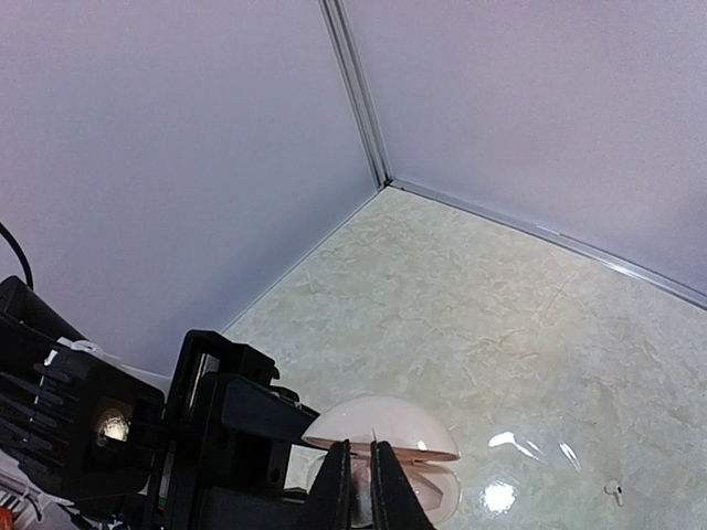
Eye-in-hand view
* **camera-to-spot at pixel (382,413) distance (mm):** 99
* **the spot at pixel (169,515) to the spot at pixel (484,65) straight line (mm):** 601
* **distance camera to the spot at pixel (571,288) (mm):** 501
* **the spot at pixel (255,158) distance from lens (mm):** 614
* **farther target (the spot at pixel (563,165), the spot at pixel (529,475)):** spot at pixel (563,165)
